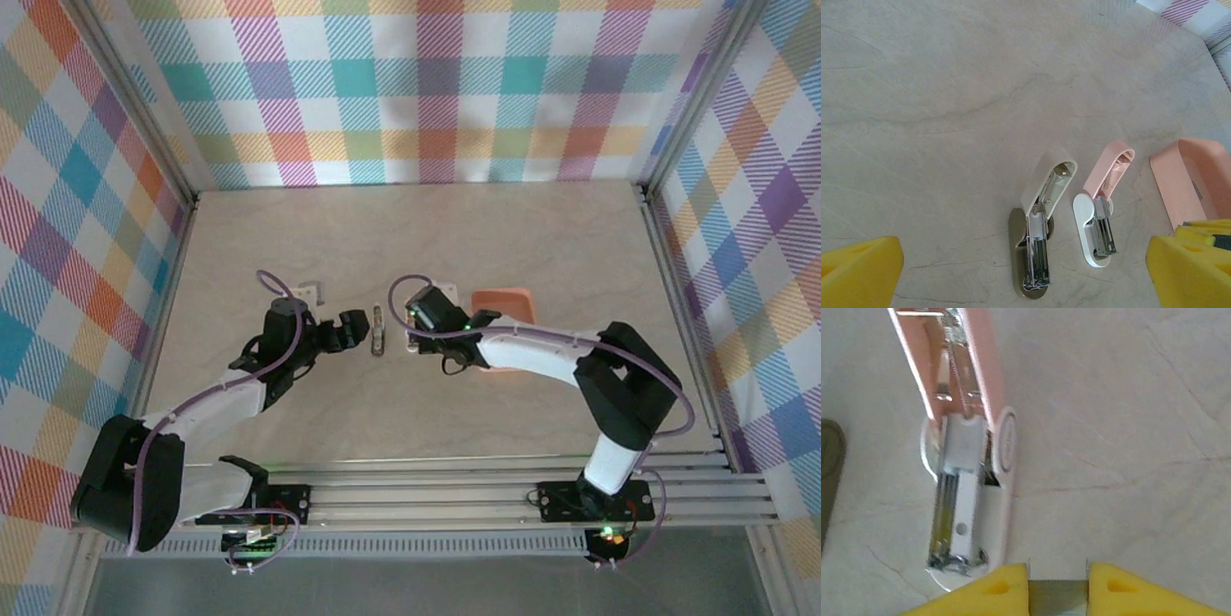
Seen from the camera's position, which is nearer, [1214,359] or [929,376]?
[929,376]

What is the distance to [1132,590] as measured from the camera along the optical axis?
0.079 meters

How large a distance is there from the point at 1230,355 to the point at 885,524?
0.144m

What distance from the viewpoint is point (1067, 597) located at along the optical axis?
87 mm

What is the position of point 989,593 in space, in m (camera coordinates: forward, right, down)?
(0.080, -0.007, 0.024)

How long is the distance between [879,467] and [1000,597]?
0.367ft

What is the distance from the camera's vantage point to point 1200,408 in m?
0.150

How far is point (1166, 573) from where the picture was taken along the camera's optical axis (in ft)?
0.486

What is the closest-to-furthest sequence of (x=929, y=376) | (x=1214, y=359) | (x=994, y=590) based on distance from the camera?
(x=994, y=590)
(x=929, y=376)
(x=1214, y=359)

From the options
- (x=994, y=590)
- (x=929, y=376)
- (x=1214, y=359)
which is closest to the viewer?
(x=994, y=590)

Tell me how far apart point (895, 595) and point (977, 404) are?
3.19 inches

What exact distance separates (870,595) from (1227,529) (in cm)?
13.3

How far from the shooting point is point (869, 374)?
178mm

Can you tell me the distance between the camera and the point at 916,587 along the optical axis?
0.166 meters

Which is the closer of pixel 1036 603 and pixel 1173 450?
pixel 1036 603

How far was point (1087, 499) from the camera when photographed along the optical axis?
6.13 inches

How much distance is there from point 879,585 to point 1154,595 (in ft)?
0.406

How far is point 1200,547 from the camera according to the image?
5.77 inches

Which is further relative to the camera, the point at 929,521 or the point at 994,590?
the point at 929,521

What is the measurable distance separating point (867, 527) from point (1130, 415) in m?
0.110

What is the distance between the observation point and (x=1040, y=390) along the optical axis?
163 mm

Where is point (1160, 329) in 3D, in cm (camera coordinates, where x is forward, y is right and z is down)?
(15.5, 5.1, -5.0)

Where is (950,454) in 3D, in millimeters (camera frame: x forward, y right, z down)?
(146, -25, -3)
